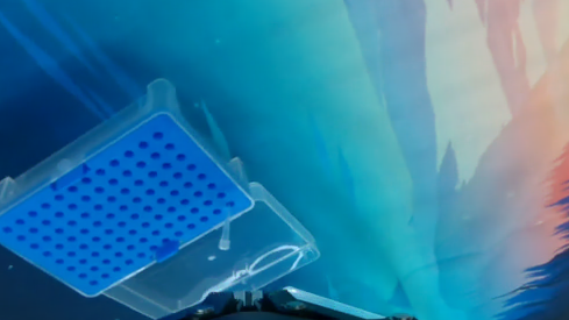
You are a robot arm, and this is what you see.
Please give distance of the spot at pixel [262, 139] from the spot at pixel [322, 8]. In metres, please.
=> About 0.084 meters.
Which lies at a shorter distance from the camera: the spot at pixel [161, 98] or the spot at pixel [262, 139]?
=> the spot at pixel [161, 98]
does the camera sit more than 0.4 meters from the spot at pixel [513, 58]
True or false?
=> false
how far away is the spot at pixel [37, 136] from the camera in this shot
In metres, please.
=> 0.282 meters.
